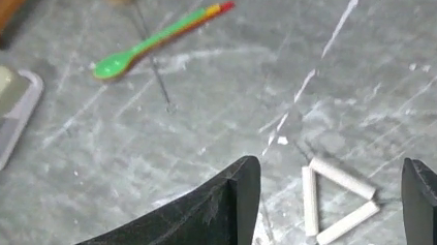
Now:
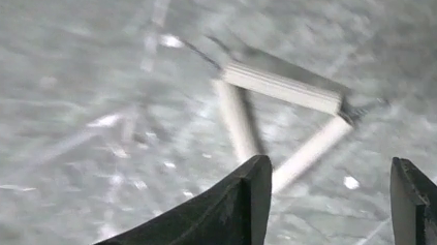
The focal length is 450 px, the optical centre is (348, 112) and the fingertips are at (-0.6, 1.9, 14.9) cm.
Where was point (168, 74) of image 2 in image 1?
[275, 159]
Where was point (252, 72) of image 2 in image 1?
[326, 165]
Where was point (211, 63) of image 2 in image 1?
[304, 156]
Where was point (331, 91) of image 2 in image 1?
[370, 185]
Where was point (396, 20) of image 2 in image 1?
[414, 151]
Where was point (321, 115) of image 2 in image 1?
[361, 200]
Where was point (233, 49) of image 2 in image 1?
[318, 151]
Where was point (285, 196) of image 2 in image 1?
out of view
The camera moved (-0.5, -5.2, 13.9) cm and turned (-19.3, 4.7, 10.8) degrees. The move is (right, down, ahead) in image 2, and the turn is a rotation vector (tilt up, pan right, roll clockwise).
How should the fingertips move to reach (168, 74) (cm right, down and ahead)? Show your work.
In image 1: (275, 159)
Lens distortion: small
Corrected for the turn = (275, 159) rotated by (19.3, -4.7, -10.8) degrees = (231, 23)
Shift in x = 231 - 168 = 63 px
Pixels from centre = 231 - 348 = -117 px
Depth = (focal length · move right - pixels from centre · move ahead) / shift = (450 · (-0.5) - (-117) · 13.9) / 63 = (-225 - (-1626.3)) / 63 = 1401.3 / 63 = 22.2 cm
Right of the camera = (x - centre x) · depth / focal length = (168 - 348) · 22.2 / 450 = -8.9 cm
Down from the camera = (y - centre y) · depth / focal length = (74 - 112) · 22.2 / 450 = -1.9 cm
Offset = (right, down, depth) - fingertips = (-8.9, -1.9, 22.2) - (-0.6, 1.9, 14.9) = (-8.3, -3.8, 7.3) cm
Would closing now pinch that exact spot? no
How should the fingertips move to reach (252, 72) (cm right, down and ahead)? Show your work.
In image 1: (326, 165)
Lens distortion: small
Corrected for the turn = (326, 165) rotated by (19.3, -4.7, -10.8) degrees = (284, 19)
Shift in y = 19 - 72 = -53 px
Pixels from centre = 19 - 112 = -93 px
Depth = (focal length · move down - pixels from centre · move ahead) / shift = (450 · (-5.2) - (-93) · 13.9) / (-53) = (-2340 - (-1292.7)) / (-53) = -1047.3 / (-53) = 19.8 cm
Right of the camera = (x - centre x) · depth / focal length = (252 - 348) · 19.8 / 450 = -4.2 cm
Down from the camera = (y - centre y) · depth / focal length = (72 - 112) · 19.8 / 450 = -1.8 cm
Offset = (right, down, depth) - fingertips = (-4.2, -1.8, 19.8) - (-0.6, 1.9, 14.9) = (-3.6, -3.7, 4.9) cm
Would closing now pinch that exact spot? no
